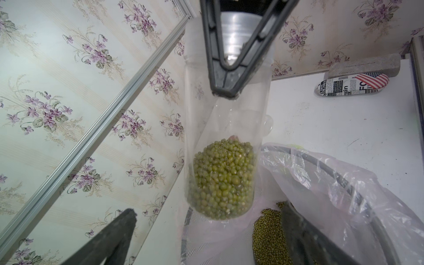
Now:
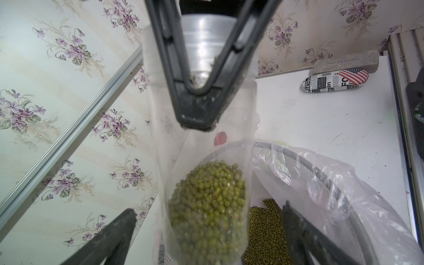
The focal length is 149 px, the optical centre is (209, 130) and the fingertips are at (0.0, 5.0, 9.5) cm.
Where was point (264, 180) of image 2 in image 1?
[282, 184]
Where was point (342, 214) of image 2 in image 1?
[364, 218]
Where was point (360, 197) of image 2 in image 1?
[383, 203]
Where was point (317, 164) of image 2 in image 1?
[338, 170]
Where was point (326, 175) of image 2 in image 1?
[347, 181]
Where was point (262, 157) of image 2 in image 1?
[281, 161]
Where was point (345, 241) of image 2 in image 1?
[366, 244]
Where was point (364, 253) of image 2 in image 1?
[387, 257]
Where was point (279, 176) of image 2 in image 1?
[298, 180]
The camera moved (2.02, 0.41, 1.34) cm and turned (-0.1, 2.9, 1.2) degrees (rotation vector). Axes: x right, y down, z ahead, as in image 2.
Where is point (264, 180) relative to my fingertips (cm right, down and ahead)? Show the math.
Match in image 1: (282, 184)
Lens distortion: small
With the camera's turn undone = (282, 184) rotated by (0.1, -2.9, -1.2) degrees = (274, 181)
Parallax in x = 274 - 264 = 10 px
Pixels from centre = 274 - 209 = 65 px
Depth = (focal length × move right - pixels from centre × move ahead) / parallax = (149 × 2.02 - 65 × 1.34) / 10 = (300.98 - 87.1) / 10 = 213.88 / 10 = 21.4 cm
Right of the camera ≈ 7.9 cm
Down from the camera ≈ 6.7 cm
Offset = (right, down, depth) - fingertips = (7.9, 6.7, 21.4) - (0.0, 5.0, 9.5) = (7.9, 1.7, 11.9) cm
If I closed now, would that point be between the fingertips? no
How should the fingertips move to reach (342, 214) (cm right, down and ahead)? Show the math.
Match in image 1: (364, 218)
Lens distortion: small
With the camera's turn undone = (364, 218) rotated by (0.1, -2.9, -1.2) degrees = (351, 210)
Parallax in x = 351 - 342 = 9 px, too small to triangulate
Depth ≈ 13.3 cm
Right of the camera ≈ 11.9 cm
Down from the camera ≈ 7.0 cm
Offset = (right, down, depth) - fingertips = (11.9, 7.0, 13.3) - (0.0, 5.0, 9.5) = (11.9, 2.0, 3.8) cm
If I closed now, would that point be between the fingertips? no
